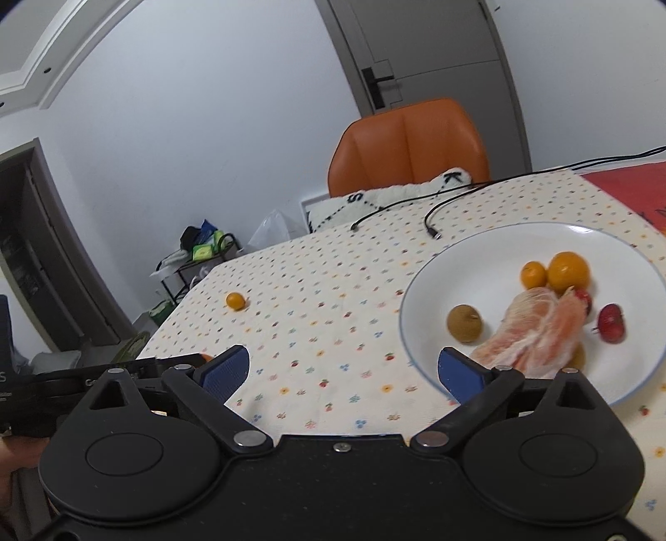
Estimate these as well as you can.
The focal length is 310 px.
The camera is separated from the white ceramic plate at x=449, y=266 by 26.0 centimetres.
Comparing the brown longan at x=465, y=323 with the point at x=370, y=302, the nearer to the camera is the brown longan at x=465, y=323.
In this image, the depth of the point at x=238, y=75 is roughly 142.9 centimetres.
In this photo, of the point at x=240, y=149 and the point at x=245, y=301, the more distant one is the point at x=240, y=149.
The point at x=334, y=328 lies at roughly 29.6 centimetres from the camera.
